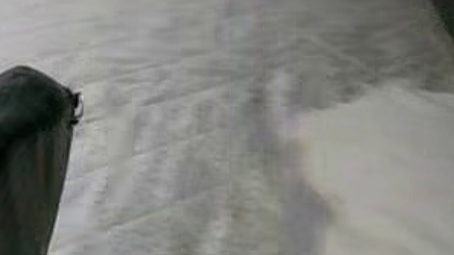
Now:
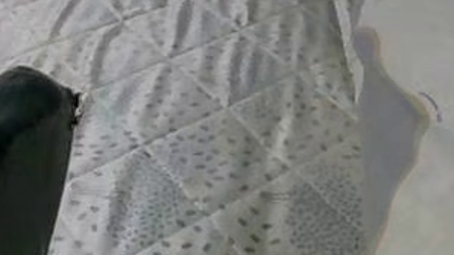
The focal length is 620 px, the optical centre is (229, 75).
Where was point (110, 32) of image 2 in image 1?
hidden
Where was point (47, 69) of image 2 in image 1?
hidden
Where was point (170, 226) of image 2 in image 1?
out of view
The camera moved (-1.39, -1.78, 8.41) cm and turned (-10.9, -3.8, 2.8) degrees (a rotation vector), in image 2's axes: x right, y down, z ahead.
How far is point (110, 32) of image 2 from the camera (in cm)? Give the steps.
Same point in image 1: hidden, so can't triangulate
Depth by eye ~ 72.4 cm
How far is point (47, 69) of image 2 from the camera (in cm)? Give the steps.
Same point in image 1: hidden, so can't triangulate
Depth by eye ~ 66.9 cm
